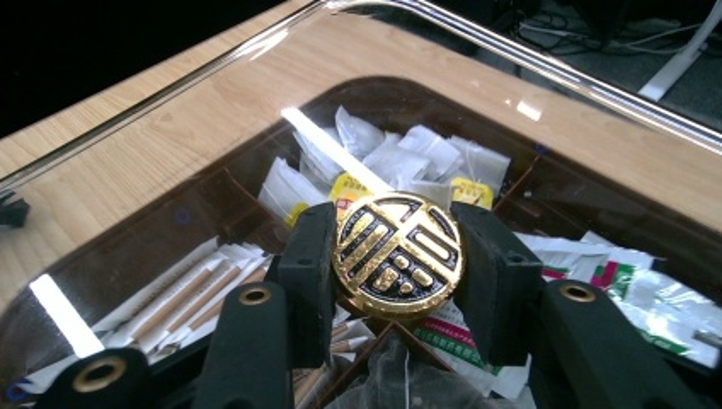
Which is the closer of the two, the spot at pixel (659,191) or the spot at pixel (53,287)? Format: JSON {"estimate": "spot at pixel (53,287)"}
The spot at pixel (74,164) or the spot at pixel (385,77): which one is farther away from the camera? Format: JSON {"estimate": "spot at pixel (74,164)"}
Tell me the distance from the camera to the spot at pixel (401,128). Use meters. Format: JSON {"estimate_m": 0.254}
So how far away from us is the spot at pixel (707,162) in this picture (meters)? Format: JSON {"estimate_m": 0.275}
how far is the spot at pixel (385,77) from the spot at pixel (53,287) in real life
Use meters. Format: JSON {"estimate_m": 0.212}
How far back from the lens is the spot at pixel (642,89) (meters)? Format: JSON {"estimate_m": 1.337}
